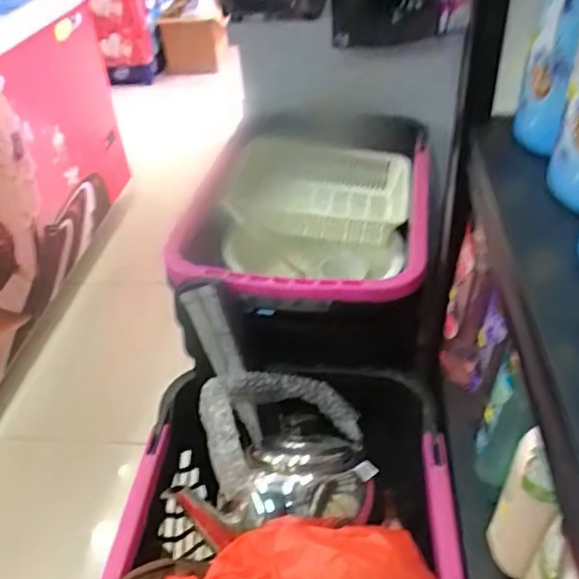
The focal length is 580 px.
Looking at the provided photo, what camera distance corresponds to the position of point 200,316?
0.767 meters

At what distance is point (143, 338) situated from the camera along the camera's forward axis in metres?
1.518

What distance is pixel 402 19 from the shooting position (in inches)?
40.84

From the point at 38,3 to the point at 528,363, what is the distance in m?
1.443

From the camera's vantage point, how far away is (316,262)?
1027 millimetres

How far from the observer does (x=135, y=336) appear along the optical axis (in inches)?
60.48

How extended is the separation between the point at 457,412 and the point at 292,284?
0.267 m

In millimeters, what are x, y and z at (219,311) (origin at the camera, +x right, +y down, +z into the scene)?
(-91, 29, 755)

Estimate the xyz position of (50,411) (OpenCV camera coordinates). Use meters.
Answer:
(-0.594, 0.305, 1.435)

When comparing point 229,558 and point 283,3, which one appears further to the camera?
point 283,3

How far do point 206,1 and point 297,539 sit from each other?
2417 millimetres

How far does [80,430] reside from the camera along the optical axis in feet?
4.627

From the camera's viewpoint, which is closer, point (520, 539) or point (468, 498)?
point (520, 539)

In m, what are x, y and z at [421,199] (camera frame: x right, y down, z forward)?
(0.214, -0.146, 0.934)

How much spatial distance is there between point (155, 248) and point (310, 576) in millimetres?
1258

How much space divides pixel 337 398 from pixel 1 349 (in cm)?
98.1

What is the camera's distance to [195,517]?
652mm

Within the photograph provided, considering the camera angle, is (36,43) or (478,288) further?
(36,43)

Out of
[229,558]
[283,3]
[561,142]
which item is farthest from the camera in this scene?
[283,3]

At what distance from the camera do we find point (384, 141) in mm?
1077

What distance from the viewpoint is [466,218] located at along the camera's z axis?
2.189 feet

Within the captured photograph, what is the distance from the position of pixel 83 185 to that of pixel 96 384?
622mm

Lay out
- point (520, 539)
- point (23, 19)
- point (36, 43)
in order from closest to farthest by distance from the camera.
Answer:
point (520, 539) < point (23, 19) < point (36, 43)
